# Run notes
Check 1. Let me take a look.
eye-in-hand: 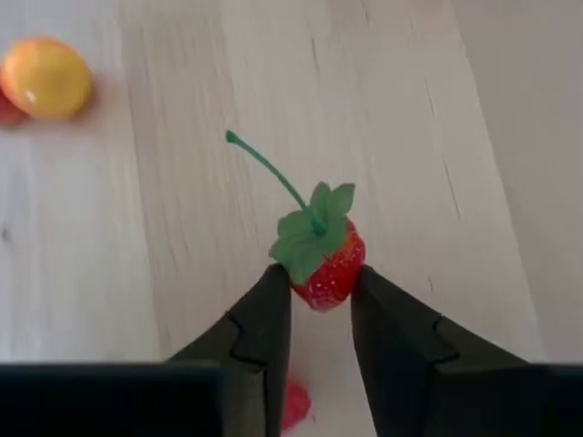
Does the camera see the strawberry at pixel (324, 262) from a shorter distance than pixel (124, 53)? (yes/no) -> yes
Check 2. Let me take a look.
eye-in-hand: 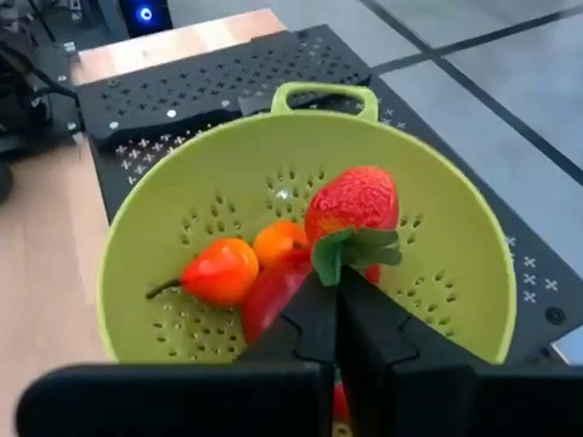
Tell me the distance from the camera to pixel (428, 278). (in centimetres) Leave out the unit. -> 17.9
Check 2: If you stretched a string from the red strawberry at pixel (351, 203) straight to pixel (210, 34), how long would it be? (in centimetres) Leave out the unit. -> 62.6
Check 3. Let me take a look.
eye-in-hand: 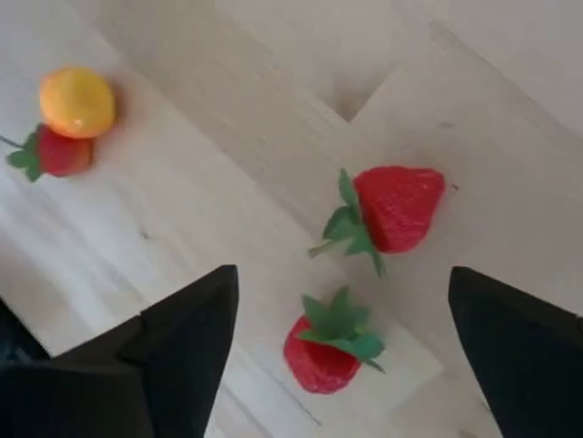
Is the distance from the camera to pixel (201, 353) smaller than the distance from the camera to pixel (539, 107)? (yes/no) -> yes
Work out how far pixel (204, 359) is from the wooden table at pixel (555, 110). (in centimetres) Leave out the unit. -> 13.3
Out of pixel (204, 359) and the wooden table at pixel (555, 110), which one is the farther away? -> wooden table at pixel (555, 110)
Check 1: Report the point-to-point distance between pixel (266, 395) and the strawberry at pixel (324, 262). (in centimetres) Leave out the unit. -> 4.1
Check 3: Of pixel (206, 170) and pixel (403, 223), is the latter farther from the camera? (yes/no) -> no
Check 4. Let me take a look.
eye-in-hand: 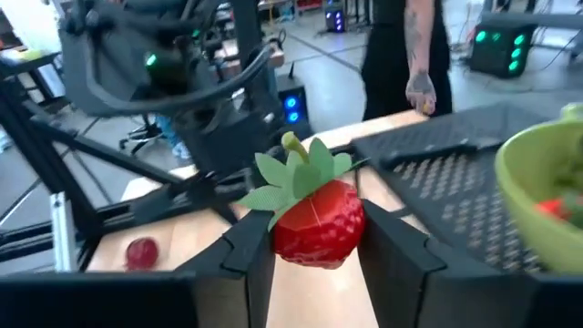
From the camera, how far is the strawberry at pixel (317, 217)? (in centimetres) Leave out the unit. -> 8.9
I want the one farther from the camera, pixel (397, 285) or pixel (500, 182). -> pixel (500, 182)
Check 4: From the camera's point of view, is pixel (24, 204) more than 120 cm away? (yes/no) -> yes
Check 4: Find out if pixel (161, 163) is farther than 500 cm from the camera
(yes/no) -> no
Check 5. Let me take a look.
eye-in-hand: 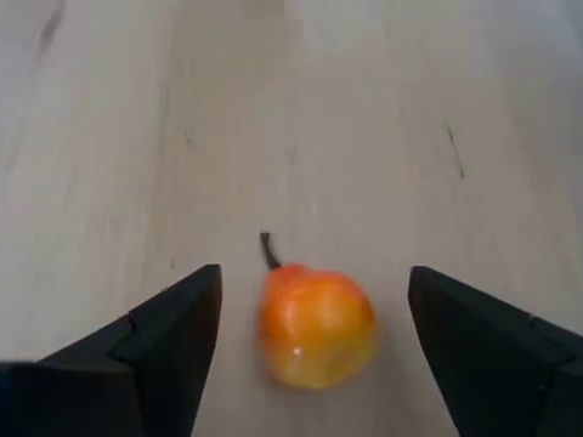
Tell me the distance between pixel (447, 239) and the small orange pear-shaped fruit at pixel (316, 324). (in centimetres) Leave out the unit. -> 6.7
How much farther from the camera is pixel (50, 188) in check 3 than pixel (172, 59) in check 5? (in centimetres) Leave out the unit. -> 6.7
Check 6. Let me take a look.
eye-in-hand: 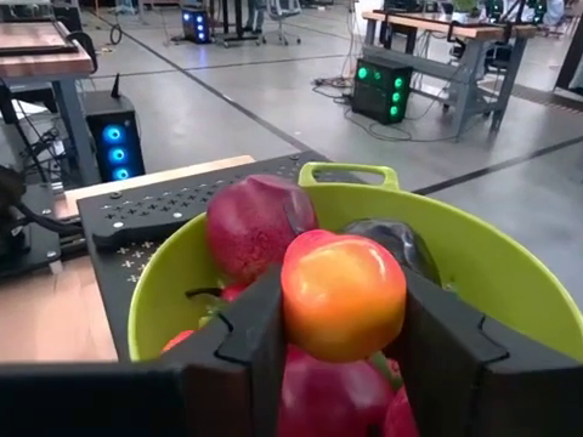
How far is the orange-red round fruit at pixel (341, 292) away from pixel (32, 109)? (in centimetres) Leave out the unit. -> 345.1
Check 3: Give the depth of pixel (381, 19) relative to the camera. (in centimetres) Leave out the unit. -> 14.3
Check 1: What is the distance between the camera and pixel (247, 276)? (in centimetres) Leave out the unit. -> 15.5
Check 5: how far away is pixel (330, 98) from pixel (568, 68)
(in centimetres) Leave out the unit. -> 11.4
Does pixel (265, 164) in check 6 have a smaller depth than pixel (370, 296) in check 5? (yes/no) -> no
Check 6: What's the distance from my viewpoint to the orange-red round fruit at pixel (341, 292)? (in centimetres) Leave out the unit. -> 8.6
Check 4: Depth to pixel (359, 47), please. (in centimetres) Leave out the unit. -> 493.5
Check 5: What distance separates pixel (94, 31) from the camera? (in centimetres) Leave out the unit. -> 16.3
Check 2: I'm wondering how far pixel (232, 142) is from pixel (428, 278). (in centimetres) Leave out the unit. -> 11.2
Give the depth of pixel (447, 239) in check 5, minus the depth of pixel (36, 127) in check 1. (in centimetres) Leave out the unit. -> -3.6
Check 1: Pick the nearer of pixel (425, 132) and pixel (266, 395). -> pixel (266, 395)
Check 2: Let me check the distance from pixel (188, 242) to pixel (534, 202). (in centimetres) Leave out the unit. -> 161.8
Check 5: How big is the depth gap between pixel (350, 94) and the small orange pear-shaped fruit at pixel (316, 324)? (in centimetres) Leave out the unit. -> 6.5
